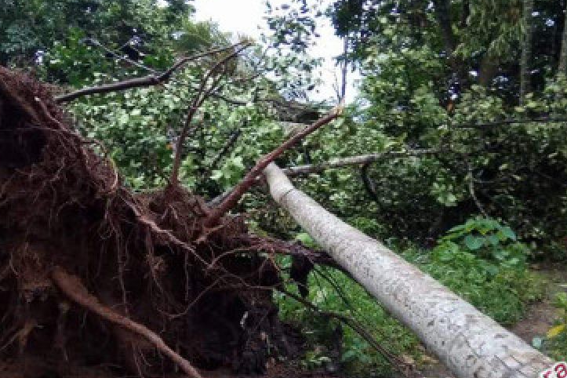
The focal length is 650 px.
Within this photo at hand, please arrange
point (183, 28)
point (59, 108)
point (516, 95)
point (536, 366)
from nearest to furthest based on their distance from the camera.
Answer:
1. point (536, 366)
2. point (59, 108)
3. point (516, 95)
4. point (183, 28)

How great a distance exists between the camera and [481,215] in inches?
279

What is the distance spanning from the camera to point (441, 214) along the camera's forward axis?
7.52 m

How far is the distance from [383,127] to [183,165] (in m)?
2.63

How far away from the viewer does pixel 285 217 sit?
563 centimetres

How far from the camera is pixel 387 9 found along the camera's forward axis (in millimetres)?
11286

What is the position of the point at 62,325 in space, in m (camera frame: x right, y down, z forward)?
(-1.08, 0.67, 3.08)

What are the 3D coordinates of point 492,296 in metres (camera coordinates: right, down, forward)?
(1.62, 0.84, 5.23)

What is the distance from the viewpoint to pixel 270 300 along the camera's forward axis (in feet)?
11.7

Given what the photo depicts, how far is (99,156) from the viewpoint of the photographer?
3.26 metres

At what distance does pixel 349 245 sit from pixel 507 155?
15.0 feet

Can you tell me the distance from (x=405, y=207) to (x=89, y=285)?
16.2ft

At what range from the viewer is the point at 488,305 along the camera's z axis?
5.02 meters

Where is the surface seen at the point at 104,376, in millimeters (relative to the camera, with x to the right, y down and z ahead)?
(-900, 944, 3182)

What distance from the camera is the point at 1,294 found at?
10.7 feet

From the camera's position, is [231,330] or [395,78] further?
[395,78]

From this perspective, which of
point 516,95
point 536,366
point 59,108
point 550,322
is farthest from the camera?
point 516,95

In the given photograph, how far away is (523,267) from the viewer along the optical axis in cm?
610

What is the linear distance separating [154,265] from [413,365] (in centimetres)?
177

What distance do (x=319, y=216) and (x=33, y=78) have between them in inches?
68.7

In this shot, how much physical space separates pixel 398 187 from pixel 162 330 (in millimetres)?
4547

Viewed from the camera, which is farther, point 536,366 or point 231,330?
point 231,330
